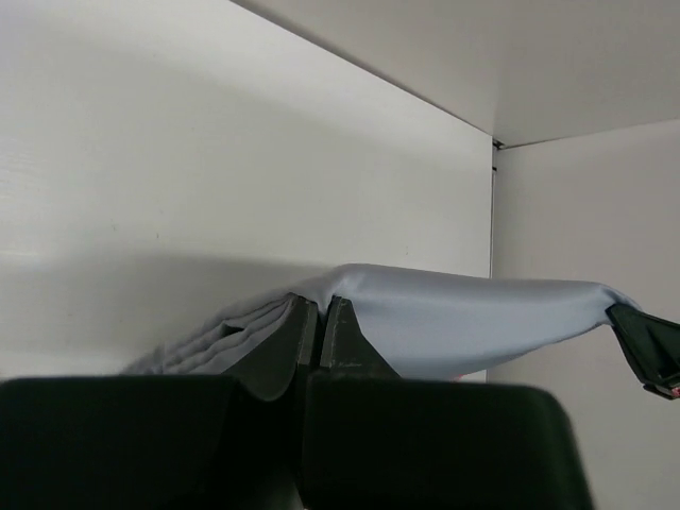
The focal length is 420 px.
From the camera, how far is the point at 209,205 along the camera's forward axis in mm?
505

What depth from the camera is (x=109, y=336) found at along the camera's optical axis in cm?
43.2

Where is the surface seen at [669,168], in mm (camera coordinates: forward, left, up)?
(776, -620, 170)

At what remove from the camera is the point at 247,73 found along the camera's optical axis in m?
0.541

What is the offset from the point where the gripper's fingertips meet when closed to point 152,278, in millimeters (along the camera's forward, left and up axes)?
(310, 201, -5)

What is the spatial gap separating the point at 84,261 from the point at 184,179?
0.140 metres

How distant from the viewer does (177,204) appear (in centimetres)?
48.0

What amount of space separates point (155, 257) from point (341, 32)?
406mm

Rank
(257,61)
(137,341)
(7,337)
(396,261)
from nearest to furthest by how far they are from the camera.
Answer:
(7,337) < (137,341) < (257,61) < (396,261)

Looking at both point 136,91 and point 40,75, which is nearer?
point 40,75

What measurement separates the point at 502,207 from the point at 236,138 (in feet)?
2.342

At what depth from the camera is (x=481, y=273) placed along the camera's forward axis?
92.7cm

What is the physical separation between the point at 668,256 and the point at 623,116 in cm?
27.6

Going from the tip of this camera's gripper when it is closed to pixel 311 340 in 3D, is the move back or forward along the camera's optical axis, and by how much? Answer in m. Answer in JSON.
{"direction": "back", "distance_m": 0.048}

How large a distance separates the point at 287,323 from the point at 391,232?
623 mm

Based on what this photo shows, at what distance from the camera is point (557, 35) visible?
551 mm

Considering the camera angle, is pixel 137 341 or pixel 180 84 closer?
pixel 137 341

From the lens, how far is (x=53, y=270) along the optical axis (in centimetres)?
40.1

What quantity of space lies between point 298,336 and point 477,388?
73 millimetres

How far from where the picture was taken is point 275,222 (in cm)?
56.7

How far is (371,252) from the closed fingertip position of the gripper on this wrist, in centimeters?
54.6

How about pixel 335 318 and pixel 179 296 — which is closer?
pixel 335 318

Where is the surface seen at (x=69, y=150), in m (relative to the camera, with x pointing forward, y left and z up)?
(0.410, 0.268, 0.108)

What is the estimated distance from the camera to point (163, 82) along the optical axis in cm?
47.0

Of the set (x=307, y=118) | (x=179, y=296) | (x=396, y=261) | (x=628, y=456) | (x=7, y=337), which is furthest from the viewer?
(x=628, y=456)

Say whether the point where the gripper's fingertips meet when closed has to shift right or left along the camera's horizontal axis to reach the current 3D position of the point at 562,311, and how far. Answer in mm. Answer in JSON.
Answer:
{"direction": "right", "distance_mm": 207}

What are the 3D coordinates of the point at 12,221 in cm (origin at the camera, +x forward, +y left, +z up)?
(37.9, 30.1, 3.4)
